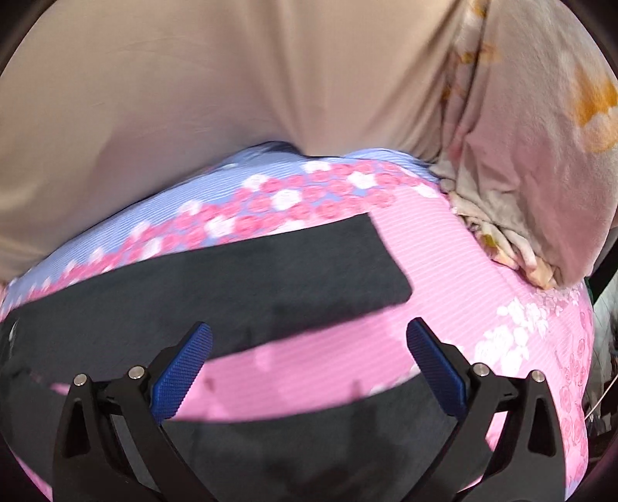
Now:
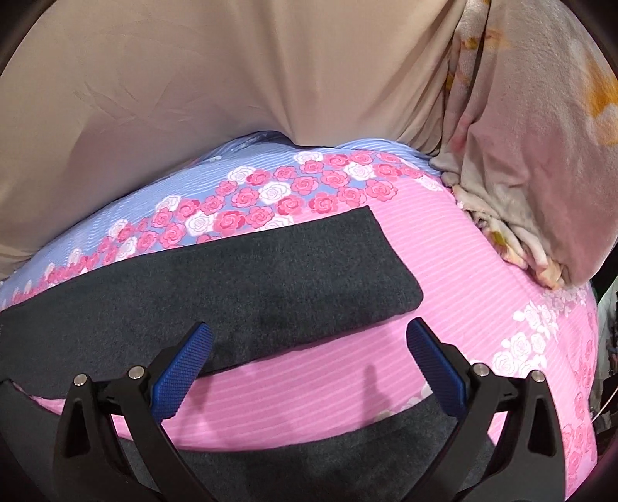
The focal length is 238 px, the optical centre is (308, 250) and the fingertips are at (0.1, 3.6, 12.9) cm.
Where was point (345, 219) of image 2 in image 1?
[347, 224]
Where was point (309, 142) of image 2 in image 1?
[317, 152]
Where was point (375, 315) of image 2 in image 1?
[370, 306]
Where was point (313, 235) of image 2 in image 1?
[319, 238]
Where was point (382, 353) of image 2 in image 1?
[376, 338]
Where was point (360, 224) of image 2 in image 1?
[361, 229]
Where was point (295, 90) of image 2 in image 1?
[303, 105]
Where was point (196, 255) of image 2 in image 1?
[217, 255]
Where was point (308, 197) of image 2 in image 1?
[316, 204]
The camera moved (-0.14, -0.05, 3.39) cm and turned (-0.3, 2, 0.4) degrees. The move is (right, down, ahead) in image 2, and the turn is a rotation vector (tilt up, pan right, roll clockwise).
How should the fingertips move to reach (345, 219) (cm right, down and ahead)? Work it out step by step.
Same point in image 1: (347, 224)
Lens distortion: small
Without the rotation = (347, 224) rotated by (0.3, -2, -0.4) degrees = (338, 223)
Parallax in x = 338 - 345 = -7 px, too small to triangulate
Depth by eye ≈ 22.1 cm
Right of the camera = (x - centre x) * depth / focal length = (345 - 308) * 22.1 / 238 = 3.4 cm
Down from the camera = (y - centre y) * depth / focal length = (219 - 250) * 22.1 / 238 = -2.9 cm
Offset = (right, down, depth) - fingertips = (3.4, -2.9, 22.1) - (0.1, 3.6, 12.9) = (3.3, -6.5, 9.2) cm
If I closed now, would that point be between the fingertips? no
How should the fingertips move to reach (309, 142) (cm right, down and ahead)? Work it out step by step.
Same point in image 1: (317, 152)
Lens distortion: small
Without the rotation = (317, 152) rotated by (0.3, -2, -0.4) degrees = (308, 151)
Parallax in y = 151 - 142 = 9 px, too small to triangulate
Depth by eye ≈ 30.5 cm
Right of the camera ≈ 0.1 cm
Down from the camera ≈ -15.0 cm
Offset = (right, down, depth) - fingertips = (0.1, -15.0, 30.5) - (0.1, 3.6, 12.9) = (0.0, -18.6, 17.6) cm
If I closed now, would that point be between the fingertips? no
